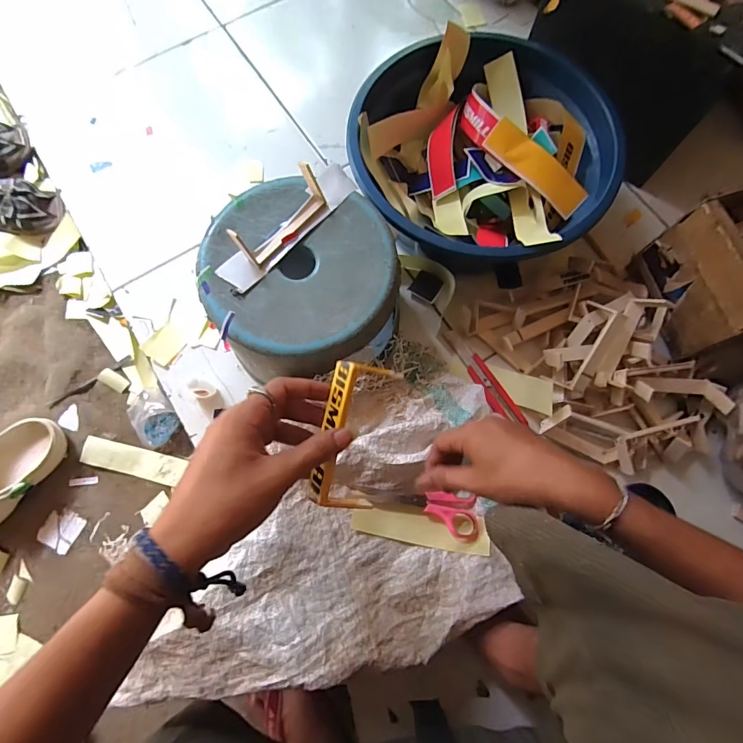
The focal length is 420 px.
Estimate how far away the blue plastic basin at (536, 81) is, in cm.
59.8
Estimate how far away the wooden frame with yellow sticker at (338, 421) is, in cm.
33.1
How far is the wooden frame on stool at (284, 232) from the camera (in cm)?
46.6
